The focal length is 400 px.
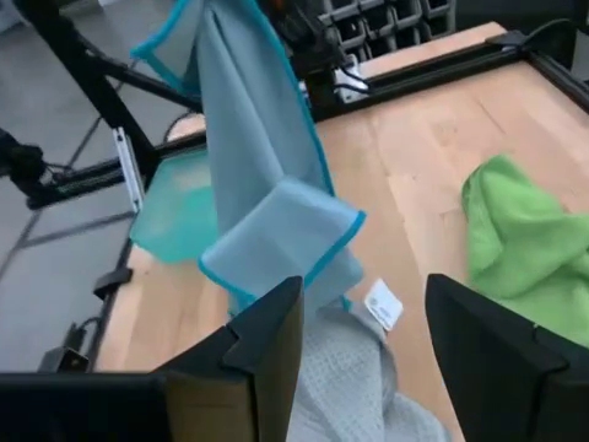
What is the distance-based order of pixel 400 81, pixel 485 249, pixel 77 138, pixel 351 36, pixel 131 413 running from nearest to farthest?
pixel 131 413 < pixel 485 249 < pixel 400 81 < pixel 351 36 < pixel 77 138

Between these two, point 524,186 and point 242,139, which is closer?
point 242,139

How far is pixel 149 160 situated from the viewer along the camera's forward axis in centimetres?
78.2

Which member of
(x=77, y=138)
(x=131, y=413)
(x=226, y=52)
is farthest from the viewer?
(x=77, y=138)

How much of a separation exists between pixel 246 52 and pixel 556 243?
0.344 m

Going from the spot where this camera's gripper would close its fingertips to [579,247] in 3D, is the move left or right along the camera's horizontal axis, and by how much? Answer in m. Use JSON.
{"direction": "right", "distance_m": 0.256}

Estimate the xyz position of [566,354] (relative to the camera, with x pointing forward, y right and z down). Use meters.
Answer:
(0.060, 0.044, 0.021)

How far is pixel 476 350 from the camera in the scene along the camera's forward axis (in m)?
0.074

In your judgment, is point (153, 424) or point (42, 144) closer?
point (153, 424)

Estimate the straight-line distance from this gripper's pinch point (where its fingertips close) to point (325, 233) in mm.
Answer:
98

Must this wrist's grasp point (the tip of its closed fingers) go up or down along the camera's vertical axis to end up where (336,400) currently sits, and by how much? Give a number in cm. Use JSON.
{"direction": "down", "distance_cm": 13.7}

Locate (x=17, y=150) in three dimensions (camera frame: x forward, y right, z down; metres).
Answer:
(0.775, -0.514, -0.131)

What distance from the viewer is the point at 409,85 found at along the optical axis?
70.5cm

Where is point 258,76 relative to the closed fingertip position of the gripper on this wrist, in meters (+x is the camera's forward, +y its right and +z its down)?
(0.108, -0.038, -0.097)

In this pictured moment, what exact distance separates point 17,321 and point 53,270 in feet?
0.955

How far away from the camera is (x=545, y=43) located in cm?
64.8

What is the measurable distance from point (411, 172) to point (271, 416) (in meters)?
0.538

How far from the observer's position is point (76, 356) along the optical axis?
1.618 ft

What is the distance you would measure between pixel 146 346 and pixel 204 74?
0.398m

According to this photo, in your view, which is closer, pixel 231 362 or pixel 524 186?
pixel 231 362

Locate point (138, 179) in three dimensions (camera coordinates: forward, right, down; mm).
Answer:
(736, -280, -74)

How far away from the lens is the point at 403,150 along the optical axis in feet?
2.001

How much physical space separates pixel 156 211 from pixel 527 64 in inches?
26.17

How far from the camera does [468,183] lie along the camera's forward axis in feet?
1.489

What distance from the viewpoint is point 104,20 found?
17.426 ft

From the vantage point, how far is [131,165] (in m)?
0.735

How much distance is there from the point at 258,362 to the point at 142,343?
1.657ft
